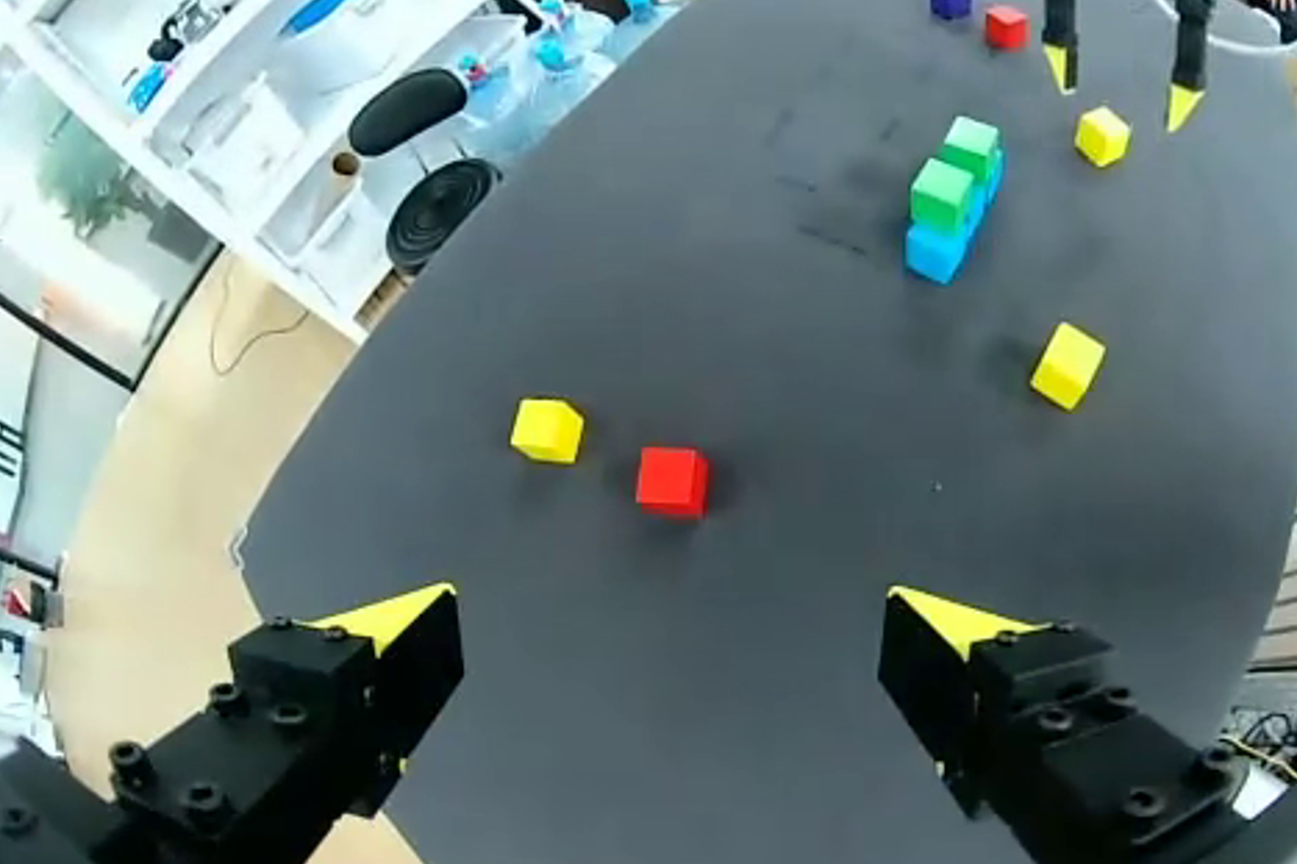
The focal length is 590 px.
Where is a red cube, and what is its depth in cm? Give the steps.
Location: (676, 473)
Endpoints: (637, 482), (706, 482)
Size in the image = 706 − 637 = 69 px
Real size ≈ 3.7 cm
Distance from the camera = focal length × real size ÷ size in the image = 590 × 3.7 ÷ 69 = 31.6 cm
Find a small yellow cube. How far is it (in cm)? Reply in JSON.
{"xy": [1101, 140], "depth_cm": 31.3}
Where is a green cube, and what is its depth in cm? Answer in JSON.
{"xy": [940, 187], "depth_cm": 29.5}
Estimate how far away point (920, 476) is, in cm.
29.1
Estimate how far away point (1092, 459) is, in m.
0.260
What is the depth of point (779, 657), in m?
0.274
